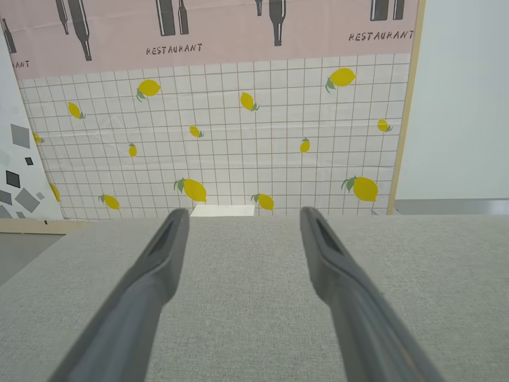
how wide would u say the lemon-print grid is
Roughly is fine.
467 mm

